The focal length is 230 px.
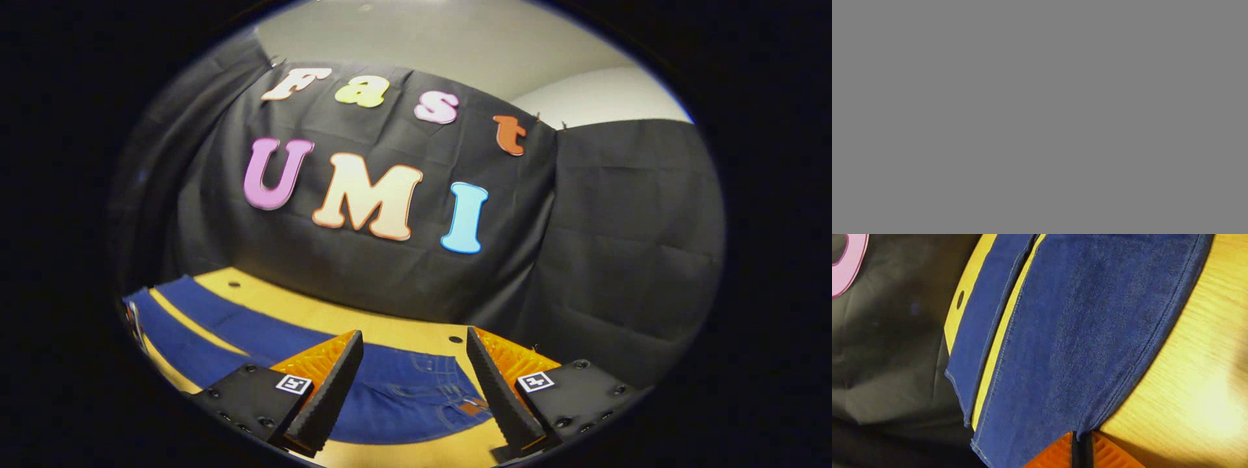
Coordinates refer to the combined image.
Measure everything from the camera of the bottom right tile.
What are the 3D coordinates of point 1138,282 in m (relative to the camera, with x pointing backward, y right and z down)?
(-0.118, 0.058, -0.048)

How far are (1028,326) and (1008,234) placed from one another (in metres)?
0.266

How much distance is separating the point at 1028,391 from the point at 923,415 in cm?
80.9

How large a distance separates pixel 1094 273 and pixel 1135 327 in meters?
0.060

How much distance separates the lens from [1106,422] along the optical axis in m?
0.127

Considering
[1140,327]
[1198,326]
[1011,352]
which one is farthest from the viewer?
[1011,352]

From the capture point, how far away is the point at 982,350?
13.12 inches

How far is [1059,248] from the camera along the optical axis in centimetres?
18.9

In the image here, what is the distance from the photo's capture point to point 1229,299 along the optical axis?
0.073 meters

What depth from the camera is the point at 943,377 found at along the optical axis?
82.2 centimetres

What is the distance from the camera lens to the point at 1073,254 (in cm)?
17.1

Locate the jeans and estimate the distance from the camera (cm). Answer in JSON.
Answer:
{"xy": [1095, 273], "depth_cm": 14.8}

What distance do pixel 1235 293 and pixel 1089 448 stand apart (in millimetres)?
121

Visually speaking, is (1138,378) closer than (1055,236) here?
Yes

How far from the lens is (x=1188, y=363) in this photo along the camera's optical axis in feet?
0.293

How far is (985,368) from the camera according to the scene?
1.065 feet

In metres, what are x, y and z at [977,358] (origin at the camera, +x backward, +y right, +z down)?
(-0.345, -0.102, 0.014)

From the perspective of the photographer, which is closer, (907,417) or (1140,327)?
(1140,327)
